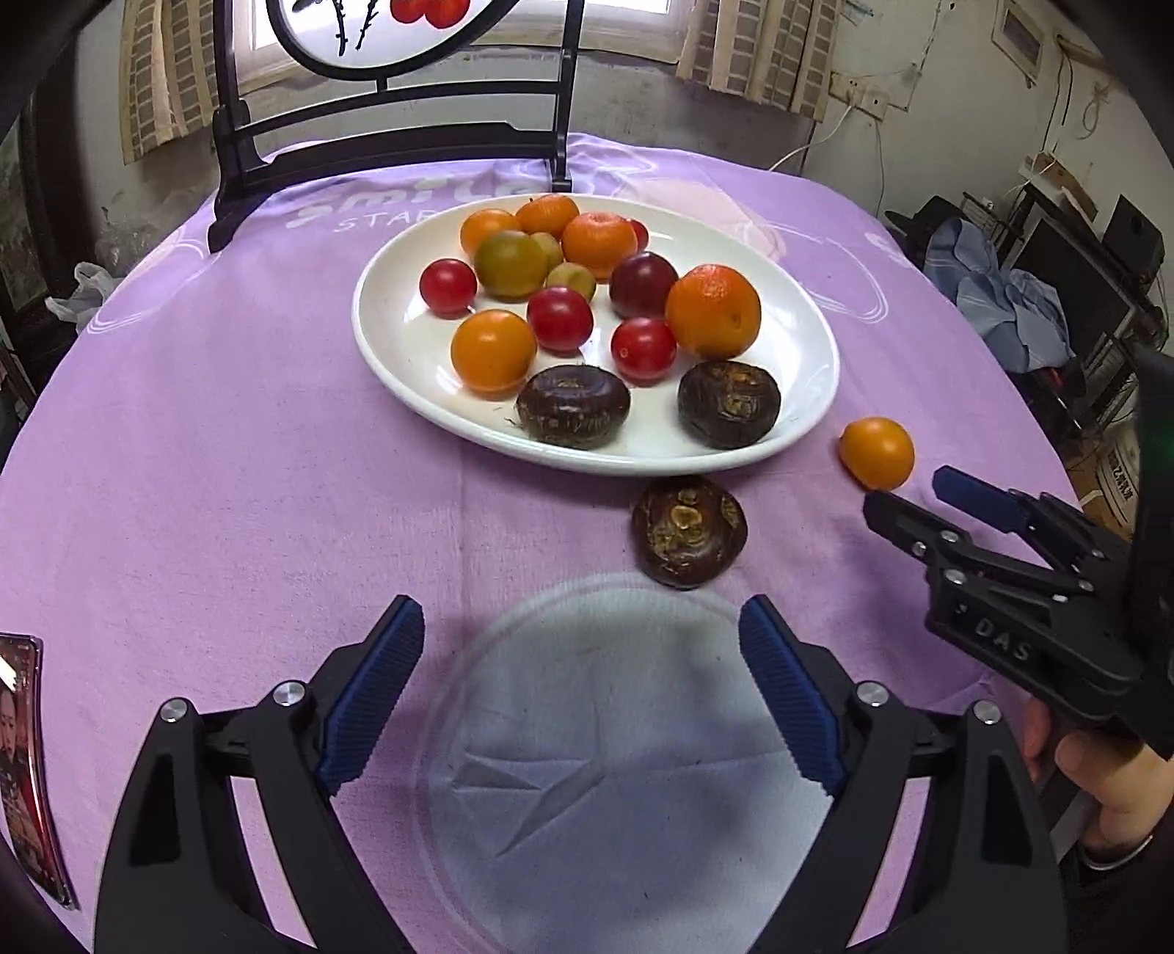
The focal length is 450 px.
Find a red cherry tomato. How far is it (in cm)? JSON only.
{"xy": [642, 346], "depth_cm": 19.0}
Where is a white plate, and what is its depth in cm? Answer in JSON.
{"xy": [401, 339], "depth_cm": 20.1}
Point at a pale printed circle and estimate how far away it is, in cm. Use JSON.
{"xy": [609, 789], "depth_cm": 11.9}
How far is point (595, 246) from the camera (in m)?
0.237
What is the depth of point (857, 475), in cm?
19.6
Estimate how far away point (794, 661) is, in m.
0.083
